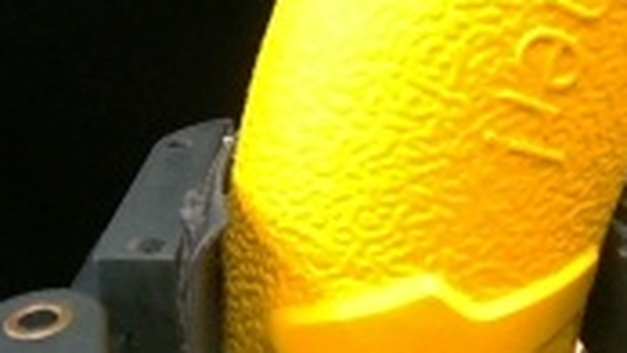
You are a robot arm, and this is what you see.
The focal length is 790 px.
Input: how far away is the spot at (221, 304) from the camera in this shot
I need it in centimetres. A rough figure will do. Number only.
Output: 9
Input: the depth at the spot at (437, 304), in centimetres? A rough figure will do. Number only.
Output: 8
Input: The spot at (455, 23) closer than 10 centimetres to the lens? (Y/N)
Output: Y
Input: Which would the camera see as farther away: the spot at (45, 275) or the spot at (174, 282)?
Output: spot at (45, 275)
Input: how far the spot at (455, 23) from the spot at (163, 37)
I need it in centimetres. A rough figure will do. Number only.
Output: 107
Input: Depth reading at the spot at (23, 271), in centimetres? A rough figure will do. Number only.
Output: 121
